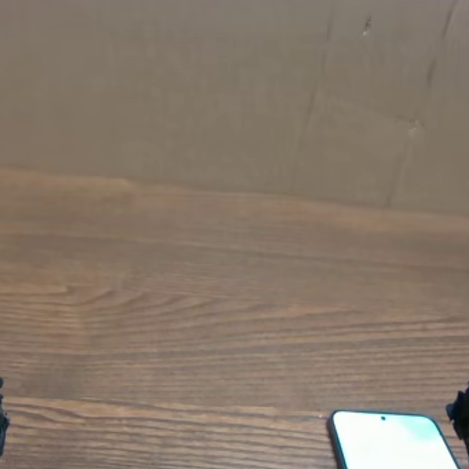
Getting the fingertips onto the phone requires moving 11.1 cm to the right, 17.0 cm down and 12.5 cm forward.
